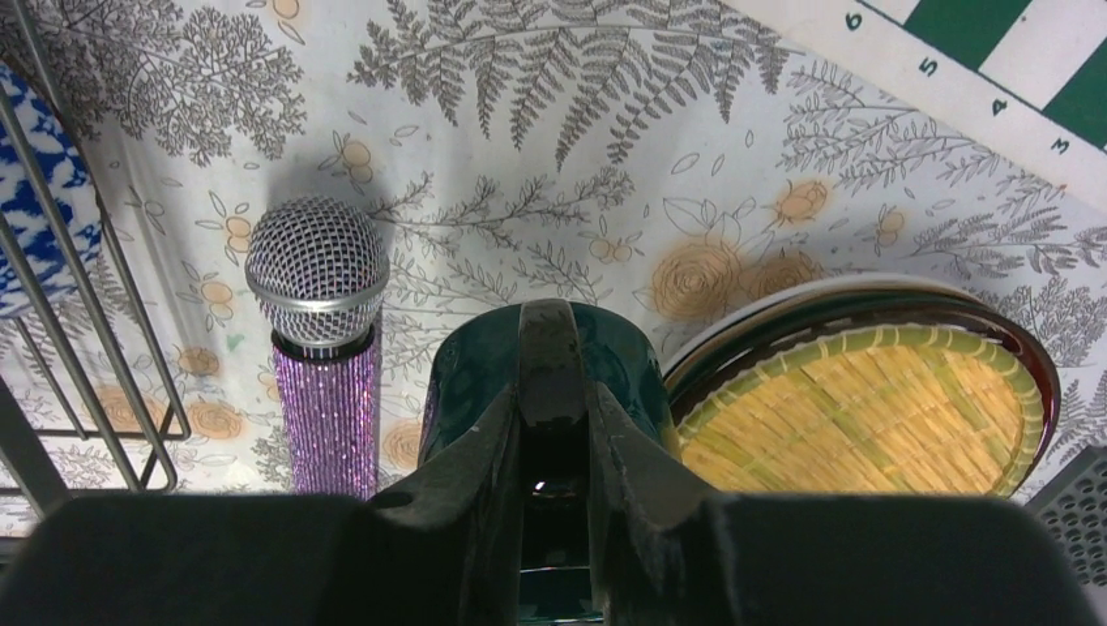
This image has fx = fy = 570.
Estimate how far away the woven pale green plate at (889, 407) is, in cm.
24.9
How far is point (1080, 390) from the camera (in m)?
0.32
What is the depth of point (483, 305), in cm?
26.0
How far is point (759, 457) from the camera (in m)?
0.26
